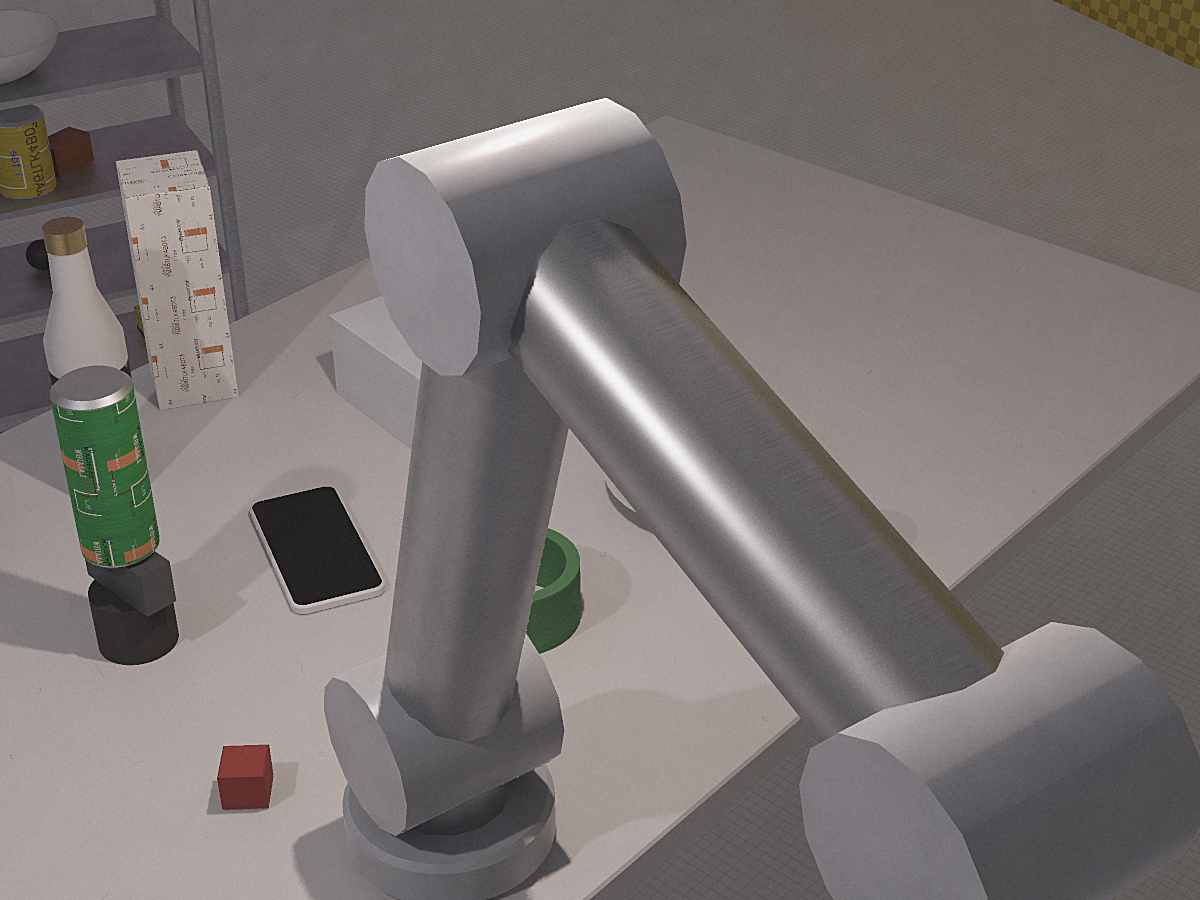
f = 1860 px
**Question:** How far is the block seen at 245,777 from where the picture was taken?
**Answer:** ~3.8 ft

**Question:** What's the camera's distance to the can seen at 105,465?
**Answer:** ~4.0 ft

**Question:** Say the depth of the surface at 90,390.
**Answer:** ~3.9 ft

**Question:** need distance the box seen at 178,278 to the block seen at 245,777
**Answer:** ~1.7 ft

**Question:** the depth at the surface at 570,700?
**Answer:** ~4.2 ft

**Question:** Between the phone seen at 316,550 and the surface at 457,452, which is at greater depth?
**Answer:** the phone seen at 316,550

